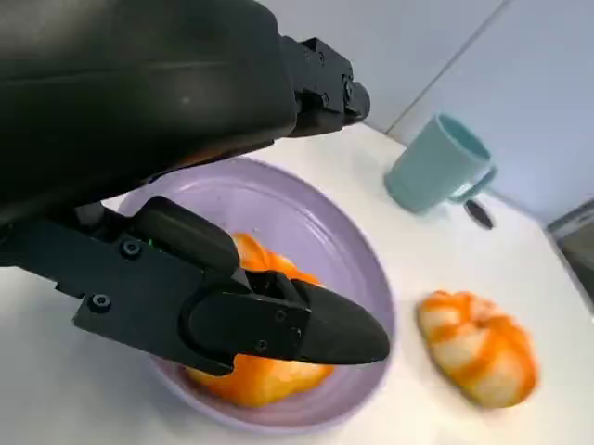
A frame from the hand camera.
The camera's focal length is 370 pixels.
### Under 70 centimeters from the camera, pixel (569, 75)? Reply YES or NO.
YES.

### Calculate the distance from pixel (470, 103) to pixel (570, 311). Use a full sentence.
As the crow flies, pixel (470, 103) to pixel (570, 311) is 29.7 centimeters.

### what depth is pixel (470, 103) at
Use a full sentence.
The scene depth at pixel (470, 103) is 45.2 centimeters.

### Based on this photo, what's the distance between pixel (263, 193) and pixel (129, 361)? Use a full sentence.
Pixel (263, 193) and pixel (129, 361) sit about 15.6 centimeters from each other.

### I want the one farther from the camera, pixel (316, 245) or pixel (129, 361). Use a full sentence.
Of the two, pixel (316, 245) and pixel (129, 361), the farther is pixel (316, 245).

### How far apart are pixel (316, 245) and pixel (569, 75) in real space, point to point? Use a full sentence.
The actual distance between pixel (316, 245) and pixel (569, 75) is close to 36.7 centimeters.

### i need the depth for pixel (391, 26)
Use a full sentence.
The z-distance from the camera to pixel (391, 26) is 38.9 centimeters.

